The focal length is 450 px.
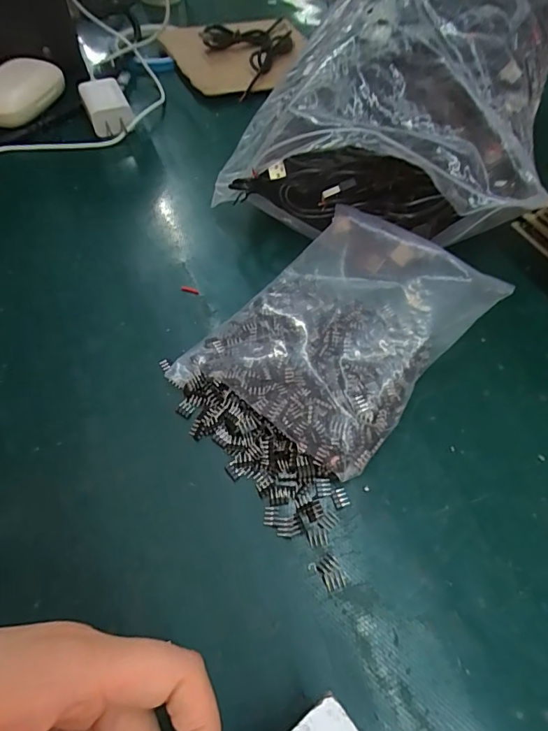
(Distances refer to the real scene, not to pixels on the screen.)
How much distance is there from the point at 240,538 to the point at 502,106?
12.66 inches

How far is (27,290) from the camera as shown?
1.008ft

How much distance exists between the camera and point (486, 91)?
296 millimetres

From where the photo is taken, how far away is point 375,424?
24.6cm

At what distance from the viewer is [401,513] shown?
23.4 cm

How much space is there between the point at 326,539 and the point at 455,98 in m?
0.278

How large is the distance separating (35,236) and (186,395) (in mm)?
185

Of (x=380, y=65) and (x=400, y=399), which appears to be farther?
(x=380, y=65)

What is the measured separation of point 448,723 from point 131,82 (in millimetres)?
561

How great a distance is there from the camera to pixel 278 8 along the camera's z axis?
61.8 centimetres

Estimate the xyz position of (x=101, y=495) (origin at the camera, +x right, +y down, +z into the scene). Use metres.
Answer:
(-0.090, 0.067, 0.232)

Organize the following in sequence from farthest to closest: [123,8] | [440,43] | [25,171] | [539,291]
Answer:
[123,8]
[25,171]
[539,291]
[440,43]

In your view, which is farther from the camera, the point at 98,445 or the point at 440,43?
the point at 440,43

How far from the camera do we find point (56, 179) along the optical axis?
373 millimetres

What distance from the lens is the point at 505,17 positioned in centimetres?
31.2

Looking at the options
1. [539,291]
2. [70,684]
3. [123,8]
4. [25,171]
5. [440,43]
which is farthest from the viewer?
[123,8]

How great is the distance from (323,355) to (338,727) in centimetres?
17.0

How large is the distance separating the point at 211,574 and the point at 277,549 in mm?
34

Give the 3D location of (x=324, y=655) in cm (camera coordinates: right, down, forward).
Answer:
(2.2, 12.9, 19.8)

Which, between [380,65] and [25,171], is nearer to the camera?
[380,65]

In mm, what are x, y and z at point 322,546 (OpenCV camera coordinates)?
(24, 90, 222)

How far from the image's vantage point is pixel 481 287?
274 millimetres

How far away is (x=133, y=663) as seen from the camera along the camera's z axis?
147 mm
